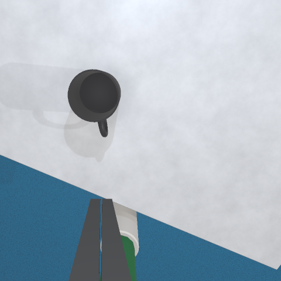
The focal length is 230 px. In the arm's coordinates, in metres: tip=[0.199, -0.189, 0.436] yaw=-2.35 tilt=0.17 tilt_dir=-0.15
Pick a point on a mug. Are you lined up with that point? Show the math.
Mug: pixel (94, 97)
Going straight down, the gripper lands at: (119, 115)
Error right in the picture ≈ -0.051 m
Error up in the picture ≈ 0.035 m
Picture right, in the arm's axes = (cos(yaw), sin(yaw)) = (cos(-2.35), sin(-2.35)) = (-0.703, -0.711)
Picture up, in the arm's axes = (-sin(yaw), cos(yaw)) = (0.711, -0.703)
Move = error right × picture right + error up × picture up = -0.051 × (-0.703, -0.711) + 0.035 × (0.711, -0.703) = (0.061, 0.012) m
Target = tip + move = (0.199, -0.189) + (0.061, 0.012) = (0.260, -0.177) m
Distance to move = √(0.061² + 0.012²) = 0.062 m
Lined up (within 0.02 m)? 0.062 ≥ 0.02, so no
